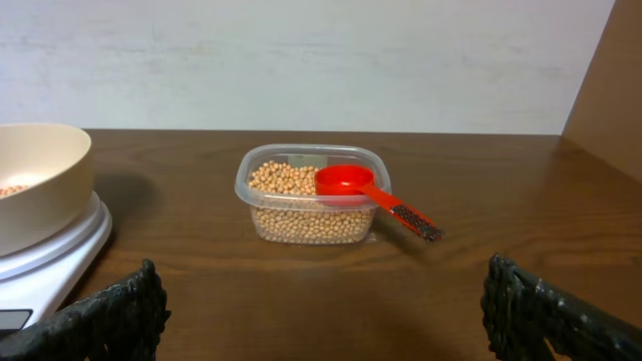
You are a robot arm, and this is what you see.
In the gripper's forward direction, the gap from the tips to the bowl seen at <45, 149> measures 255mm.
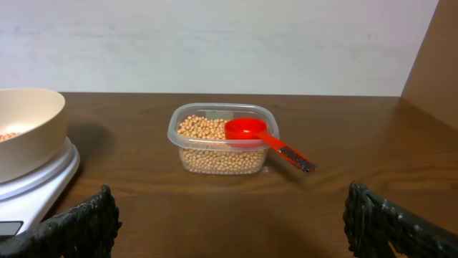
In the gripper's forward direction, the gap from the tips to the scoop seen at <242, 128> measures 261mm.
